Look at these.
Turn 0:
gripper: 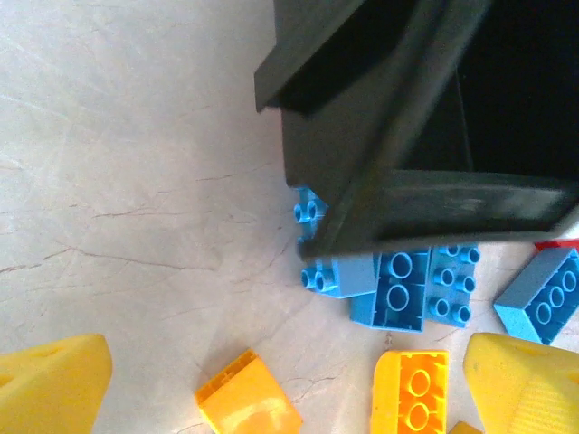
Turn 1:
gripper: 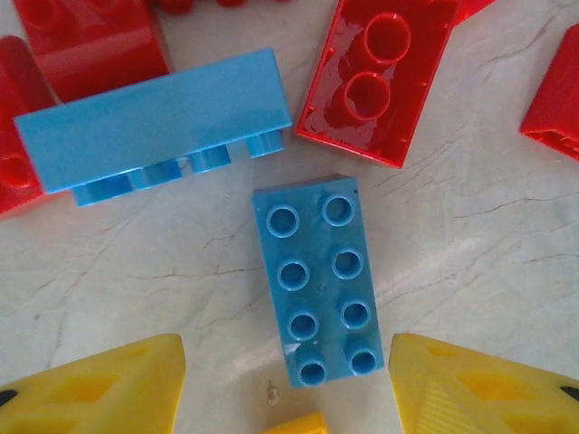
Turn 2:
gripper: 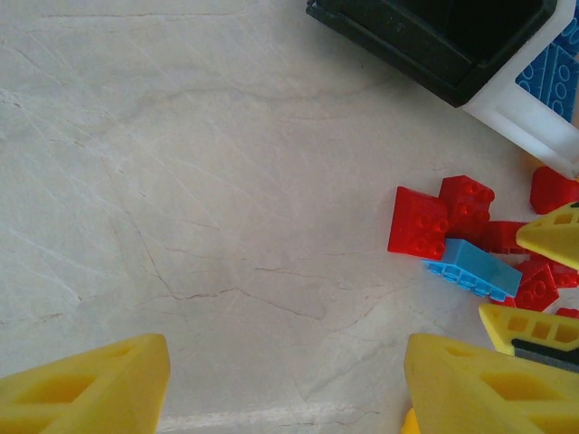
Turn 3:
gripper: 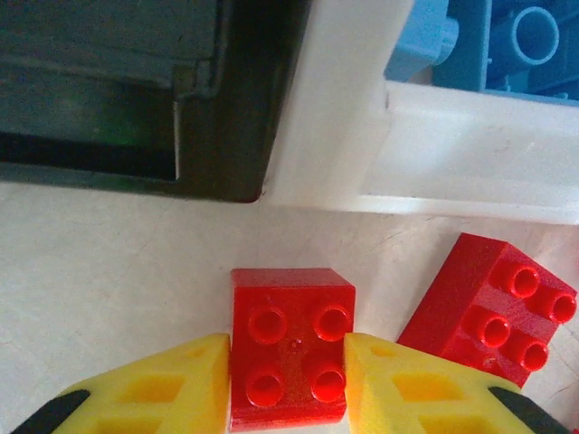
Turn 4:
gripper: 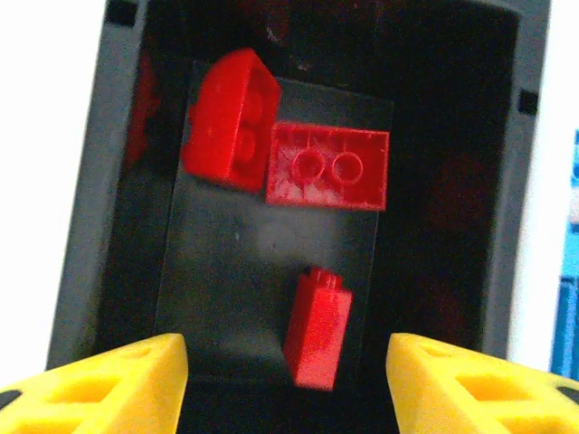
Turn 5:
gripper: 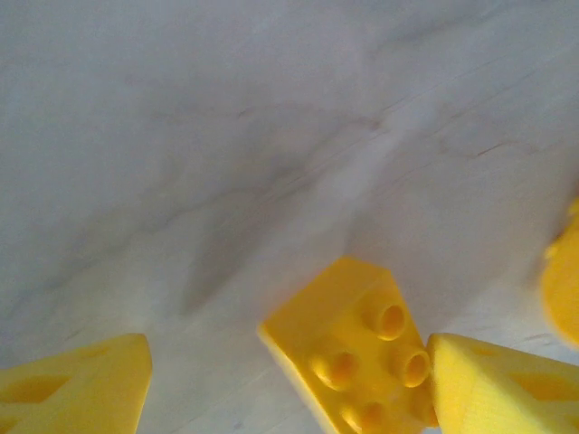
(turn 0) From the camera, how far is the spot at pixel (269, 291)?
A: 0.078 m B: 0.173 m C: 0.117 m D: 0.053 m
B
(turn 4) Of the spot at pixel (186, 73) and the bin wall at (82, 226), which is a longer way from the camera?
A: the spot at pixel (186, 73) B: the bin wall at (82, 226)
A
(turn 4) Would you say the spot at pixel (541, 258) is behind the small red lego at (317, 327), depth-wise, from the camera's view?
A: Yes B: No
B
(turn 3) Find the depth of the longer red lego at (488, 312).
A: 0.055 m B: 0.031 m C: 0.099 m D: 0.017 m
C
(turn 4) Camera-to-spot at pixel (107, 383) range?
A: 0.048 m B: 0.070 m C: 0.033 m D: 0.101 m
B
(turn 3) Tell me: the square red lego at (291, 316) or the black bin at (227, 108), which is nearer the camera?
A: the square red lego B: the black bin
B
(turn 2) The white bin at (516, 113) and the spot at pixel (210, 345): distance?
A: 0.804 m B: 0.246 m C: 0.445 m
B
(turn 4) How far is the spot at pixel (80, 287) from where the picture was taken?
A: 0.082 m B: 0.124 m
A
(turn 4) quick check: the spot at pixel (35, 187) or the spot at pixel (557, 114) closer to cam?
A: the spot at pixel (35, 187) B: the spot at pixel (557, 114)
B
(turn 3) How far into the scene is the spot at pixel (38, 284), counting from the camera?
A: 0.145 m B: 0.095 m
B
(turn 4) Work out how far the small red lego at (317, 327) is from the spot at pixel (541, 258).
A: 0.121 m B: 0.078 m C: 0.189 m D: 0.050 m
B
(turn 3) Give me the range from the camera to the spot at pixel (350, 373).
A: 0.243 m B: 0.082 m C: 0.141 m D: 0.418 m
B
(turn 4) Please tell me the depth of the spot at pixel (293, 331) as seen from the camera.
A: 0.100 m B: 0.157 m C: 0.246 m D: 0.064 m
B
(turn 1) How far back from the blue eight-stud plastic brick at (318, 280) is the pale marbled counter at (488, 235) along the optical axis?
0.024 m.
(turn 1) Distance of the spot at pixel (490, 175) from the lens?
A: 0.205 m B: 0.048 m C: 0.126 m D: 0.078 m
C
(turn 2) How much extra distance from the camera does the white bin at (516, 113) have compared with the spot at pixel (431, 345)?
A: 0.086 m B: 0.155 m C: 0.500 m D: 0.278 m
B
